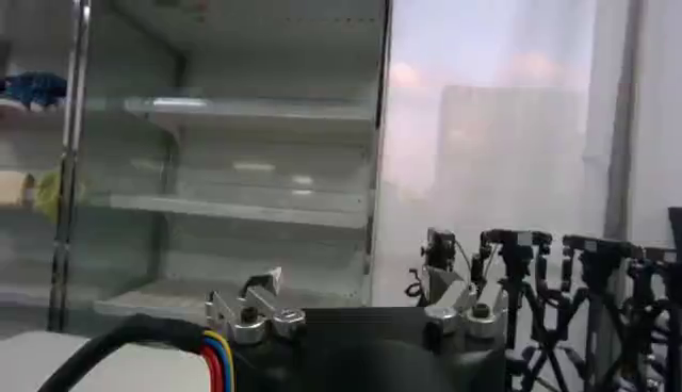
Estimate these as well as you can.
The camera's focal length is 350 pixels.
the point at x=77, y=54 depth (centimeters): 110.1
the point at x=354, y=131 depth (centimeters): 131.3
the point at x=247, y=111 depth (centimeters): 119.4
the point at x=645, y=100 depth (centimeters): 158.3
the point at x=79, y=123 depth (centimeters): 110.0
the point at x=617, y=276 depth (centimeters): 117.2
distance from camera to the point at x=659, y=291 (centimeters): 112.6
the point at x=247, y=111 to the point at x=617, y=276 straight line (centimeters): 136.3
